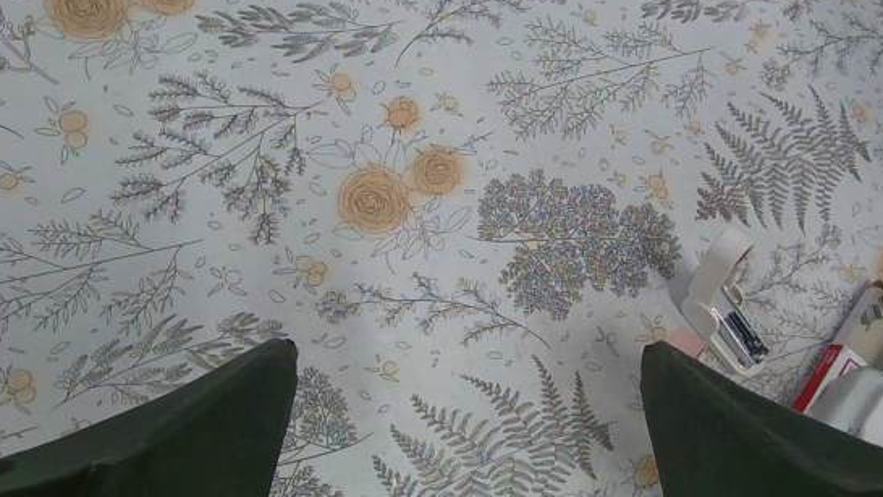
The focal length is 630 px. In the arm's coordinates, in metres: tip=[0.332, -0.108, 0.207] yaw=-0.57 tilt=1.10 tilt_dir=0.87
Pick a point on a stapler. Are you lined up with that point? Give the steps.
Stapler: at (728, 300)
Spot straight below the gripper: (375, 381)
Gap right in the image ≈ 0.204 m
Gap up in the image ≈ 0.050 m
Image right, in the arm's axes = (cos(yaw), sin(yaw)) = (cos(-0.57), sin(-0.57)) = (0.842, -0.540)
Image up, in the arm's axes = (-sin(yaw), cos(yaw)) = (0.540, 0.842)
Move = gap right × image right + gap up × image up = 0.204 × (0.842, -0.540) + 0.050 × (0.540, 0.842) = (0.199, -0.068) m
Target = tip + move = (0.332, -0.108) + (0.199, -0.068) = (0.531, -0.176) m
Length of the move = √(0.199² + (-0.068)²) = 0.210 m
Lined up (within 0.02 m)? 0.210 ≥ 0.02, so no
